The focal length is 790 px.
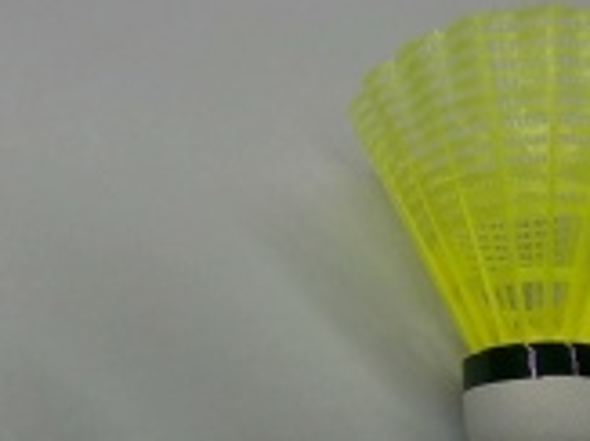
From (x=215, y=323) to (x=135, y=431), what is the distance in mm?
28

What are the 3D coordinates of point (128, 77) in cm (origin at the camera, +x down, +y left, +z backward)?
(-3.5, 4.2, -19.9)

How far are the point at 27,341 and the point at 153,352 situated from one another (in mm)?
24

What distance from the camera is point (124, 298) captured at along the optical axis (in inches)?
6.29

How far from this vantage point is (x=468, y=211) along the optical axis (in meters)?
0.14

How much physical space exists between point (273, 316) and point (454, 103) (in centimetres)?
5.6

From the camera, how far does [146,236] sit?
0.558ft

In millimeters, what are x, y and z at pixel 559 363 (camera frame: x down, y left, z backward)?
(25, -45, -133)

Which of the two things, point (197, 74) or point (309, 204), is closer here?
point (309, 204)

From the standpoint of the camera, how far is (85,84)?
19.5 centimetres

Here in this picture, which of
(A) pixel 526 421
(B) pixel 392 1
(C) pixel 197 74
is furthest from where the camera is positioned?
(B) pixel 392 1

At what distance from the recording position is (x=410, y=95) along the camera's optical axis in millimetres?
151

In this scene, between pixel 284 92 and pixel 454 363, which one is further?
pixel 284 92

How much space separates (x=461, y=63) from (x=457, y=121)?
10 mm

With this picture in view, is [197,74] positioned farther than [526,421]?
Yes

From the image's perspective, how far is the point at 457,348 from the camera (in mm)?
165

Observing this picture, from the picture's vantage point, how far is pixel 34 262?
162 millimetres

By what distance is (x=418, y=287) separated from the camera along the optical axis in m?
0.17

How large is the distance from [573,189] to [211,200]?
0.08 meters

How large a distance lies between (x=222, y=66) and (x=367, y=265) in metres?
0.07

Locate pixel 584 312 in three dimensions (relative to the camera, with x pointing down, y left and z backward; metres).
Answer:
(0.016, -0.051, -0.138)

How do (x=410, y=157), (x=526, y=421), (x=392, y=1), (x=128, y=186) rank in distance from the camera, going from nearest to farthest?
(x=526, y=421)
(x=410, y=157)
(x=128, y=186)
(x=392, y=1)

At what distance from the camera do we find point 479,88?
0.468 feet
